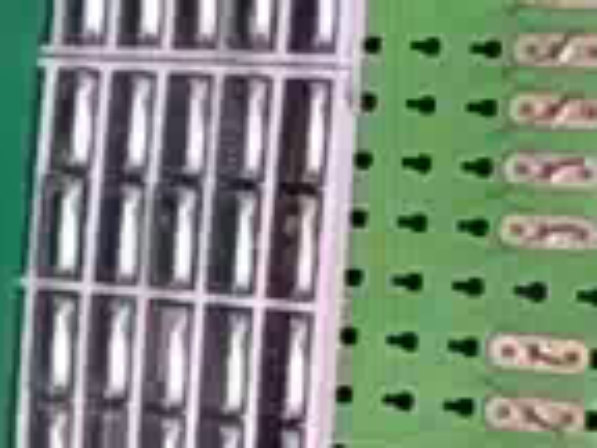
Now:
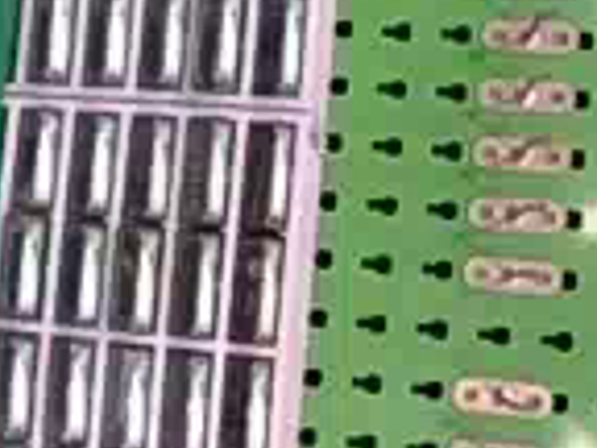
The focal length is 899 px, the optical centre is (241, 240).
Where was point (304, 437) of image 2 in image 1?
[340, 394]
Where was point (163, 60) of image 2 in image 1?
[199, 18]
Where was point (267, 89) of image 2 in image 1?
[303, 45]
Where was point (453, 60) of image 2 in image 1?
[488, 16]
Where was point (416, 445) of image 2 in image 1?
[453, 402]
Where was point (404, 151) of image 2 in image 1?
[437, 109]
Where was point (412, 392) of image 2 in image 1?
[448, 349]
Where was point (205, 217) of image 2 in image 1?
[242, 175]
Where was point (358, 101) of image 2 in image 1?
[392, 60]
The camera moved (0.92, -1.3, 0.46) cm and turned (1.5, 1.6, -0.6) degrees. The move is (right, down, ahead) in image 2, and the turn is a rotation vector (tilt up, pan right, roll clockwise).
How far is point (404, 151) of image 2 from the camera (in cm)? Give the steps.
Match in image 1: (437, 109)
Lens distortion: small
Without the rotation = (437, 109) rotated by (-1.5, -1.6, 0.6) degrees = (411, 136)
Disparity in y = 136 - 151 = -15 px
Pixels from centre = 136 - 240 = -104 px
Depth = (focal length * move down - pixels from centre * move ahead) / disparity = (899 * (-1.3) - (-104) * 0.46) / (-15) = (-1168.7 - (-47.84)) / (-15) = -1120.86 / (-15) = 74.7 cm
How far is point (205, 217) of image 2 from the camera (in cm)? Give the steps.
Match in image 1: (242, 175)
Lens distortion: small
Without the rotation = (242, 175) rotated by (-1.5, -1.6, 0.6) degrees = (217, 198)
Disparity in y = 198 - 217 = -19 px
Pixels from centre = 198 - 240 = -42 px
Depth = (focal length * move down - pixels from centre * move ahead) / disparity = (899 * (-1.3) - (-42) * 0.46) / (-19) = (-1168.7 - (-19.32)) / (-19) = -1149.38 / (-19) = 60.5 cm
